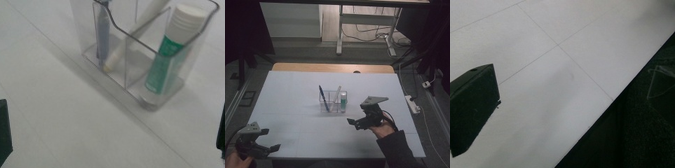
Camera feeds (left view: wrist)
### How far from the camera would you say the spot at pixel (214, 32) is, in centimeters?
I'd say 30.4 centimeters.

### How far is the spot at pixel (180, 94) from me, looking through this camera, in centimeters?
24.8 centimeters from the camera.

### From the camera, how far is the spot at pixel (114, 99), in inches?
I'd estimate 9.7 inches.

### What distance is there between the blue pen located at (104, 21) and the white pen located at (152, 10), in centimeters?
It comes to 4.5 centimeters.

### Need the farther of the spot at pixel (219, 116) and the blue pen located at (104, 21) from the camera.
The spot at pixel (219, 116) is deeper.

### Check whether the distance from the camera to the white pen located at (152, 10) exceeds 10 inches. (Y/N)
N.

